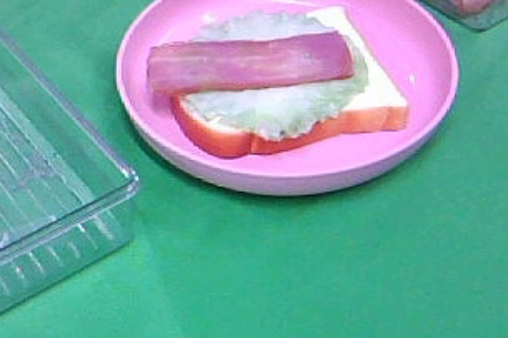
Input: At what distance from the camera does the bacon seen at 184,67 appear?
(A) 257 mm
(B) 130 mm
(C) 66 mm
(D) 506 mm
Output: D
Input: Give me the longest visible dimension of the bacon seen at 184,67.
(A) 126 mm
(B) 232 mm
Output: A
